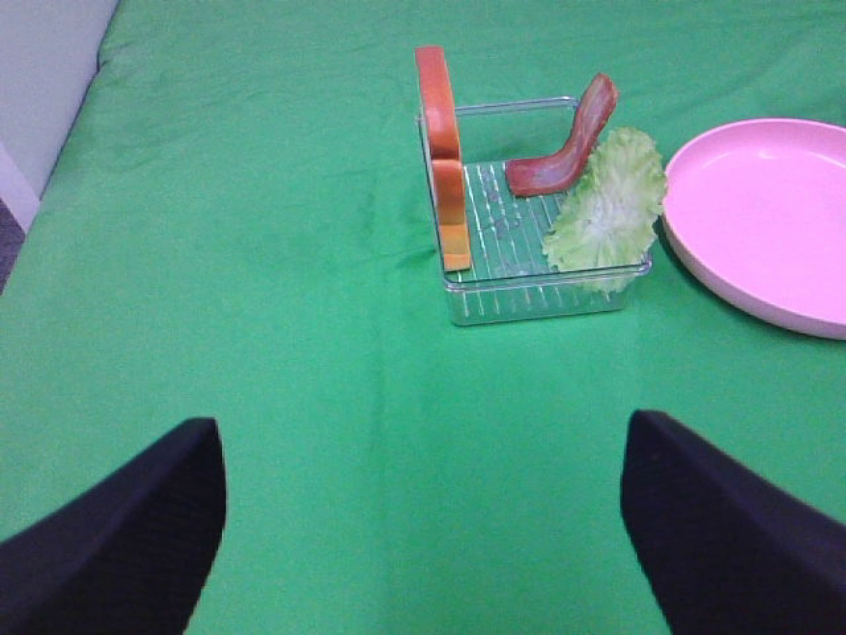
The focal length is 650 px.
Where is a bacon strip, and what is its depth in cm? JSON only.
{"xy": [542, 175], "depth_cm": 54.0}
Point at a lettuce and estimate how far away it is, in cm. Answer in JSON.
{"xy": [612, 208], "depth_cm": 45.9}
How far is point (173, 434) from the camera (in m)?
0.11
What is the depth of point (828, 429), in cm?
38.9
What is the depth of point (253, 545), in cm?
35.6
